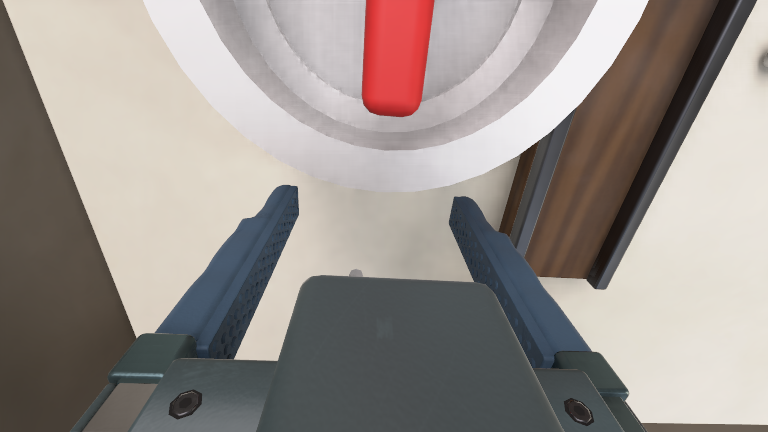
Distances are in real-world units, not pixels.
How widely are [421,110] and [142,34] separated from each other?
189 millimetres

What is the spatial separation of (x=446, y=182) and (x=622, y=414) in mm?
62

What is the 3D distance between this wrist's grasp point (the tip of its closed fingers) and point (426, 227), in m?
0.080

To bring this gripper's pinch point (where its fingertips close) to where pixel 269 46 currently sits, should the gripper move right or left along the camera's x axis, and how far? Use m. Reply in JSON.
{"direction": "left", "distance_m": 0.021}

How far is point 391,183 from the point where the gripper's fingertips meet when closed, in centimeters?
10.0

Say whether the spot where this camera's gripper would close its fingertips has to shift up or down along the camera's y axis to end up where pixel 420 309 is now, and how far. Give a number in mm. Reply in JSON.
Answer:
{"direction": "down", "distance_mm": 19}

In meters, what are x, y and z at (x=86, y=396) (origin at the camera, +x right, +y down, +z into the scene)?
(-1.007, 0.611, 1.069)

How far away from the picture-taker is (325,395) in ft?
0.107

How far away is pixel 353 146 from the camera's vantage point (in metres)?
0.063

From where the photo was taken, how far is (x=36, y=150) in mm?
861

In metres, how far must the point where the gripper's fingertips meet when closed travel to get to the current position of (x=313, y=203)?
0.074

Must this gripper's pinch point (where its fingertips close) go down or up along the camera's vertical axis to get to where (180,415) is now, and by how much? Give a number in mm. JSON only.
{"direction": "down", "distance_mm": 37}

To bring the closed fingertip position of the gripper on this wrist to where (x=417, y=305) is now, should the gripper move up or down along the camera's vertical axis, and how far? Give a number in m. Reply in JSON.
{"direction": "down", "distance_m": 0.019}

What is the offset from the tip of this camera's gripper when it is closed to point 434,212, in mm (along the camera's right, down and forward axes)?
(42, 3, 64)

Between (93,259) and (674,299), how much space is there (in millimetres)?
1468

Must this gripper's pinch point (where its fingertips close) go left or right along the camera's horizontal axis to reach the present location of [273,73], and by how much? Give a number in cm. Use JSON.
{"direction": "left", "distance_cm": 2.0}

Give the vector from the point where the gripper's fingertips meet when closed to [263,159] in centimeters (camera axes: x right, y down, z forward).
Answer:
(-7.6, -3.2, 4.2)

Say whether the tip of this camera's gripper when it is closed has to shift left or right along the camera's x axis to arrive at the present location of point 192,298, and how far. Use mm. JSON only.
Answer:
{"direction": "left", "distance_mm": 48}

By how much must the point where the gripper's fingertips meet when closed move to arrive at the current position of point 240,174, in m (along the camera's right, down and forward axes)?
(-0.093, -0.022, 0.046)

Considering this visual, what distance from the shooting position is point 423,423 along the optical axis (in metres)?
0.031
